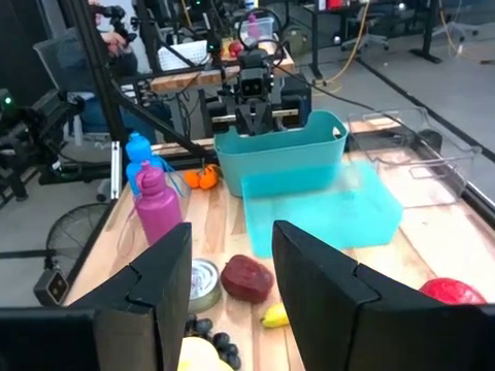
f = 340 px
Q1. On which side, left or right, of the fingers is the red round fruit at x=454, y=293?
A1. right

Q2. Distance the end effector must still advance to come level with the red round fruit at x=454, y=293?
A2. around 22 centimeters

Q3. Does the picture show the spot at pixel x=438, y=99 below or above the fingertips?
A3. above

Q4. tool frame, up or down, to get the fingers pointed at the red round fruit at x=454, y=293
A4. down

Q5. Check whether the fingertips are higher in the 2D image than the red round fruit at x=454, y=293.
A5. yes

